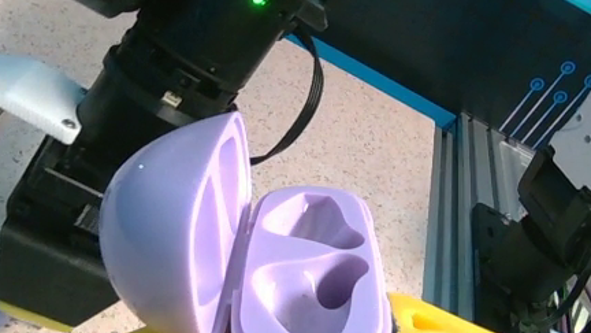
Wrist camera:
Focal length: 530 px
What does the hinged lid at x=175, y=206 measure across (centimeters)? Around 2.1cm, I'd say.
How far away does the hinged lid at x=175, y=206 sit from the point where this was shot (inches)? 2.5in.
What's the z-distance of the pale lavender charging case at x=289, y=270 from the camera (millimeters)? 71mm from the camera.
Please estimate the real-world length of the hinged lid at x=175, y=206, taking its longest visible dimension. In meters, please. Looks like 0.029m.
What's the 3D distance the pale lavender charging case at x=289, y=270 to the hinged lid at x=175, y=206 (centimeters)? 1.8cm
